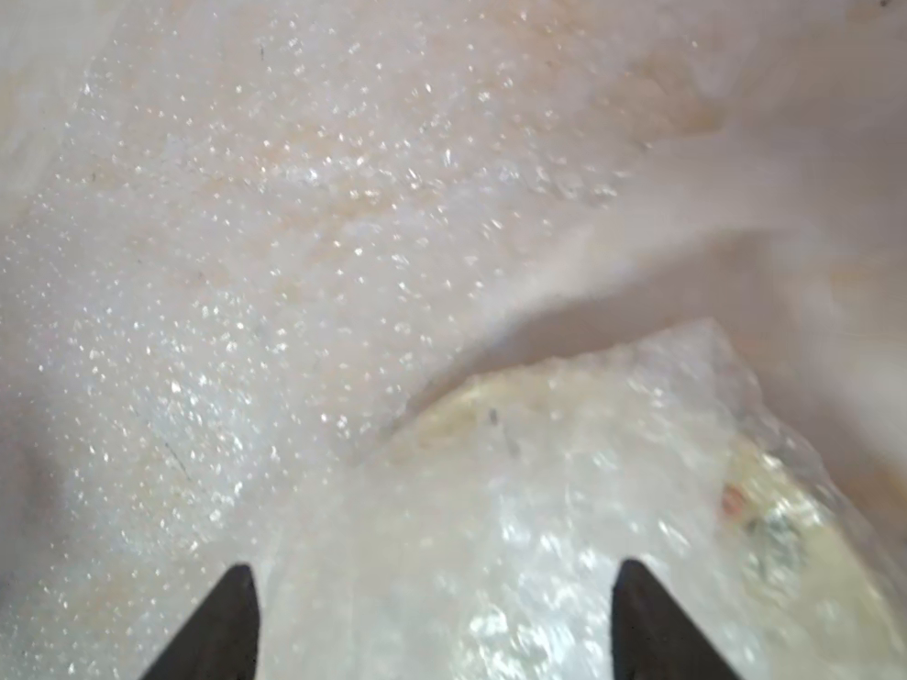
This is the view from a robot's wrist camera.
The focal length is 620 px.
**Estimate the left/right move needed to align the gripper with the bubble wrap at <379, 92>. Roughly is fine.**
left 2 centimetres

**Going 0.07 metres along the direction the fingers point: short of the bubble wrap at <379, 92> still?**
yes

